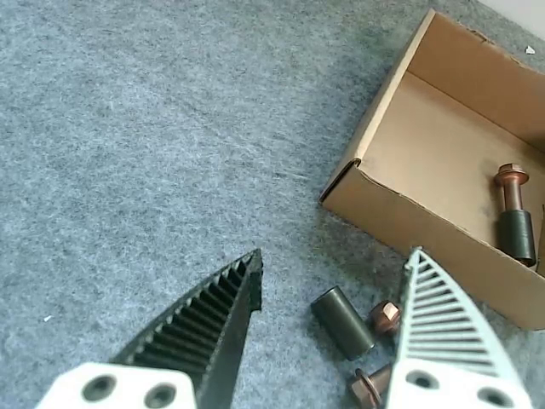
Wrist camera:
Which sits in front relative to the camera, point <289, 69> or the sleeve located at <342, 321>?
the sleeve located at <342, 321>
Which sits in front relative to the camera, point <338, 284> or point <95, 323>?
point <95, 323>
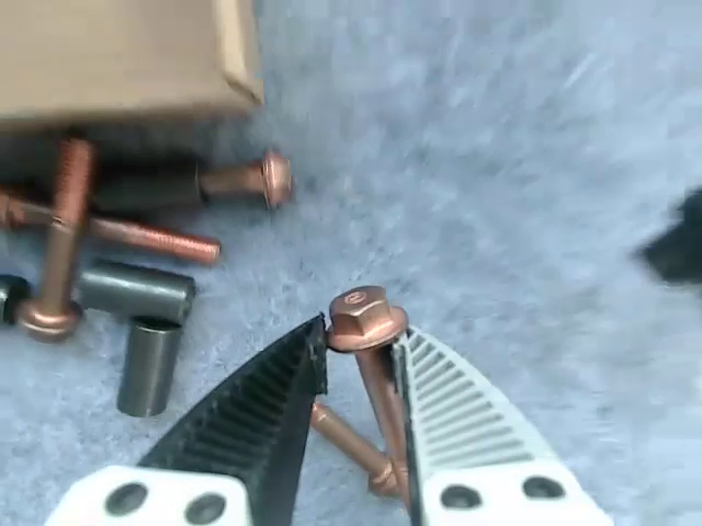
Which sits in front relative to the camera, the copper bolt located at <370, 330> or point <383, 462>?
the copper bolt located at <370, 330>
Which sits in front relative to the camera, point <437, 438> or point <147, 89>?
point <437, 438>
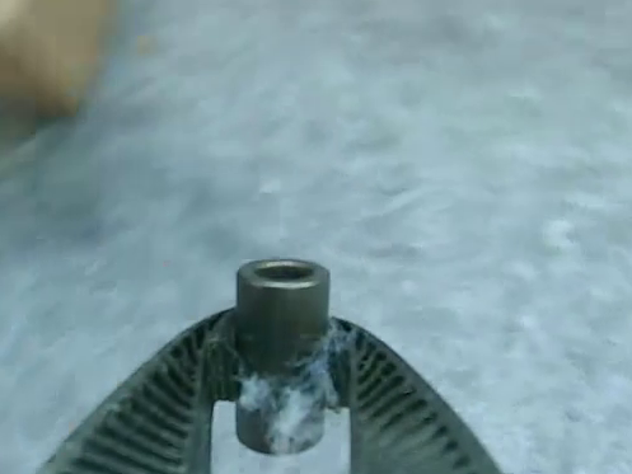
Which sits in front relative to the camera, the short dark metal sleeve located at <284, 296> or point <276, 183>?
the short dark metal sleeve located at <284, 296>
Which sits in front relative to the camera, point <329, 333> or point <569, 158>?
point <329, 333>
